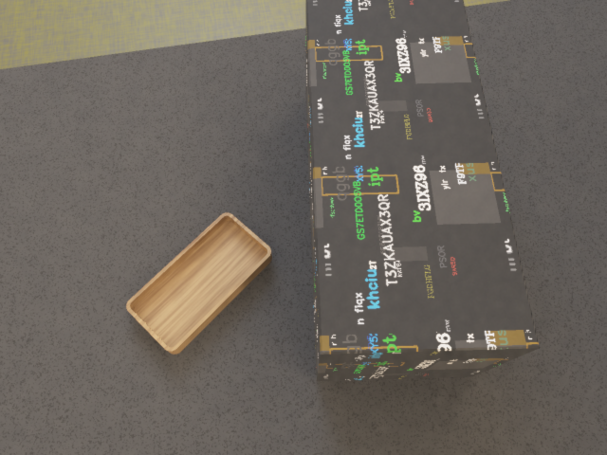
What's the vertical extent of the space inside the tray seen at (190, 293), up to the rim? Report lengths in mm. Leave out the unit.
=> 8
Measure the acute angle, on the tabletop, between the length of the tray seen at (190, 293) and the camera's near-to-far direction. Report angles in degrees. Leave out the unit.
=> 43
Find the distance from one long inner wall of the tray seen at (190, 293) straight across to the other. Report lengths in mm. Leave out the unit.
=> 38
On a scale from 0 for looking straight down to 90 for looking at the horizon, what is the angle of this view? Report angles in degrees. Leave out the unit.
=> 24
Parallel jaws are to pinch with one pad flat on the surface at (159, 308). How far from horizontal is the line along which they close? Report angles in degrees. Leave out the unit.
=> 90
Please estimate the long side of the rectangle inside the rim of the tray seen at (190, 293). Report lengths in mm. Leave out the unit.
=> 81
